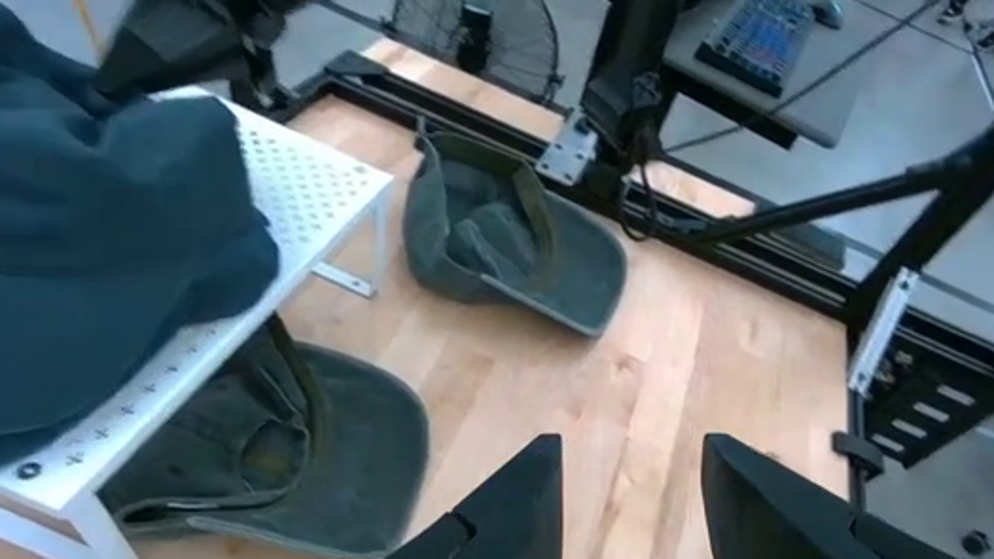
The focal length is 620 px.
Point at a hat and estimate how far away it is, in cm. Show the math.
Position in the image: (502, 245)
Edges: (405, 204), (625, 262)
Size in pixels = √((625 - 405)² + (262 - 204)²) = 228 px
Actual size ≈ 24.1 cm
Distance = focal length × actual size / size in pixels = 620 × 24.1 / 228 = 65.5 cm
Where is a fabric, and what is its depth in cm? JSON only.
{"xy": [247, 476], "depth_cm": 44.0}
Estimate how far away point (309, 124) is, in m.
0.72
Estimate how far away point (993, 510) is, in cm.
178.2
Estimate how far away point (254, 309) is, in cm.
37.7
